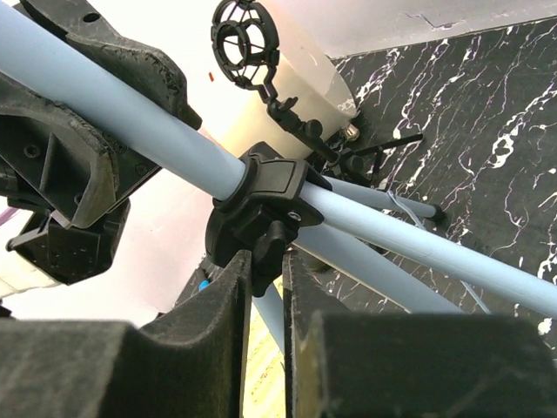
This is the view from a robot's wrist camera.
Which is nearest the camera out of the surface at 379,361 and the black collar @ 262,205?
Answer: The surface at 379,361
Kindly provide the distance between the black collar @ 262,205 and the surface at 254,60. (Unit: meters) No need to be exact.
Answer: ~0.32 meters
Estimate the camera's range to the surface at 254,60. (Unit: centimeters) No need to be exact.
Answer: ~42 centimeters
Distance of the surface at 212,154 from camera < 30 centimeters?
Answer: Yes
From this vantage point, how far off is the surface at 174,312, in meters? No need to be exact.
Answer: ~0.09 meters
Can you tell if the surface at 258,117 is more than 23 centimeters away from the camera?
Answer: Yes
